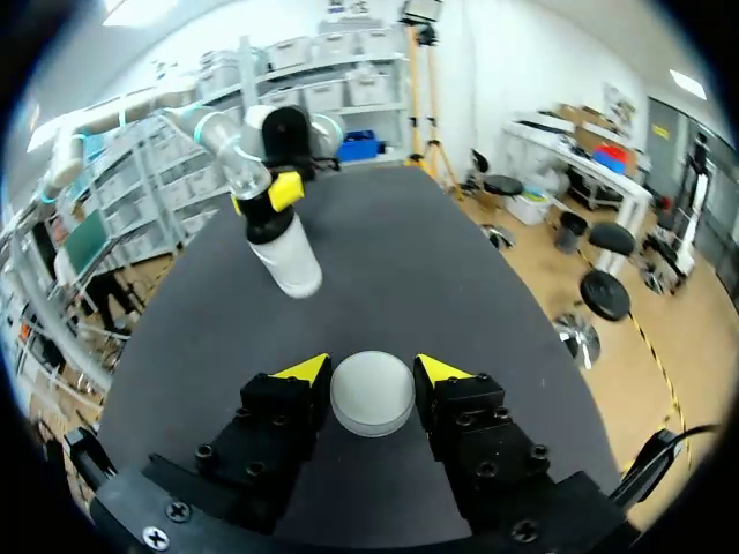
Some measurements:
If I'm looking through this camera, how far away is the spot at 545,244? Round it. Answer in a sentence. Measured from the camera, the spot at 545,244 is 160 cm away.
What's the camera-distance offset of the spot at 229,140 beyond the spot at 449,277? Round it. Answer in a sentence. The spot at 229,140 is farther from the camera than the spot at 449,277 by 7 cm.
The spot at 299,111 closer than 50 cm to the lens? yes
